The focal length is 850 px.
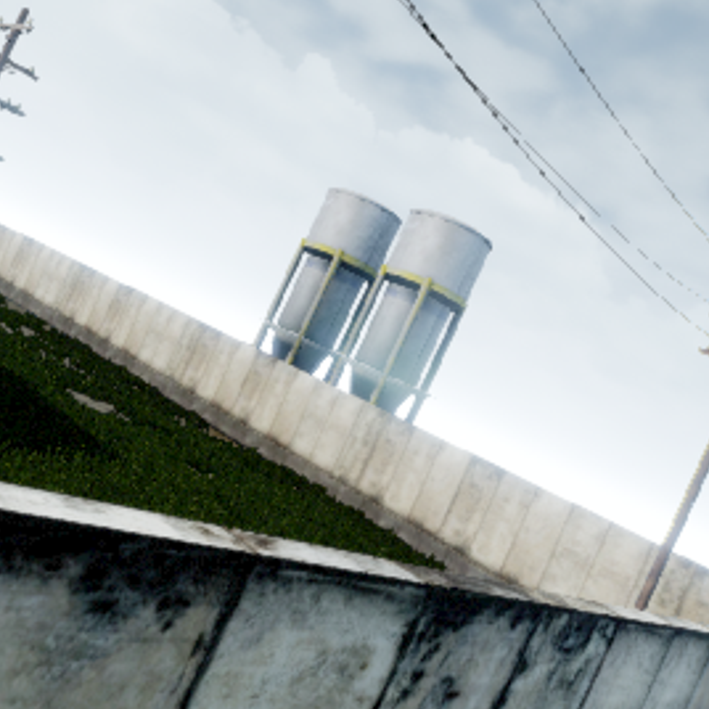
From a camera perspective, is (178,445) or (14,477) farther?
(178,445)

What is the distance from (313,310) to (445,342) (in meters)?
6.65

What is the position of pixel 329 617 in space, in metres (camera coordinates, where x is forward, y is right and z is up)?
(3.41, -0.11, -1.05)

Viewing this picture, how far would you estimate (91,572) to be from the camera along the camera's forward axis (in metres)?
2.48

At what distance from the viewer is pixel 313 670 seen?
345 cm

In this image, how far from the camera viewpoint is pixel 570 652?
5336 millimetres

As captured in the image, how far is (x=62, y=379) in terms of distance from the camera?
2732cm

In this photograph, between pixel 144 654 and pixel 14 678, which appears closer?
pixel 14 678

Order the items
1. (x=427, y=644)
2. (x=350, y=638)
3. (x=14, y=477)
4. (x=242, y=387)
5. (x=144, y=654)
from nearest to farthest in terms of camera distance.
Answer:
(x=144, y=654) < (x=350, y=638) < (x=427, y=644) < (x=14, y=477) < (x=242, y=387)

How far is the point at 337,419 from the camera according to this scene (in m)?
31.1

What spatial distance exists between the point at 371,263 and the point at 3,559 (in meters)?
40.8

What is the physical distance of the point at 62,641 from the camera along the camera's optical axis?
2482 mm

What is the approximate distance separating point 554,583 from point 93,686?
2371 cm

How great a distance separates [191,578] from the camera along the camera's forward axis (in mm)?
2788

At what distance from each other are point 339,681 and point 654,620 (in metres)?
3.68

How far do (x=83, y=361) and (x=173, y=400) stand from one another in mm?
4716

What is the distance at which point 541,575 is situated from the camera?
82.2ft

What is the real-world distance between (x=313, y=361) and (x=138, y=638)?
4026cm

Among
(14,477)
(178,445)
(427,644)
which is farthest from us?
(178,445)

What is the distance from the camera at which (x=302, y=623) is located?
3.30 metres

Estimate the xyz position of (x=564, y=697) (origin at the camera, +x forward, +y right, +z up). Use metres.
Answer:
(5.51, 1.32, -2.17)

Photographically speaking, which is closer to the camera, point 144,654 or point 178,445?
point 144,654

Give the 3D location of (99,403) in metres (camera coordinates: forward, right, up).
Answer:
(28.26, -8.72, -1.65)
